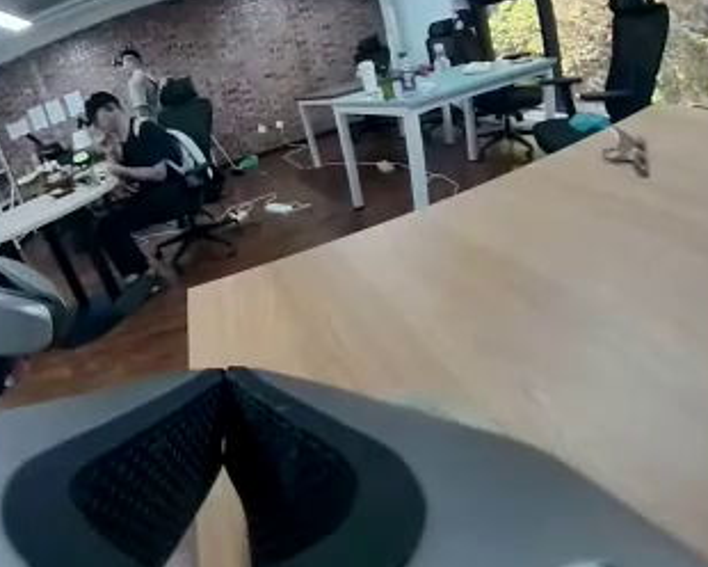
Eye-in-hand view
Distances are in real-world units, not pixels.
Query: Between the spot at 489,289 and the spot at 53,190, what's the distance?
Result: Just about 2.05 m.
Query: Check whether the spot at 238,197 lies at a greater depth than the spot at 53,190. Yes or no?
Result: Yes.
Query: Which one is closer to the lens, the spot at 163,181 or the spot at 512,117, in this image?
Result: The spot at 163,181, by the look of it.
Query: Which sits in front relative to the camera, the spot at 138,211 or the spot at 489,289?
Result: The spot at 489,289 is closer.
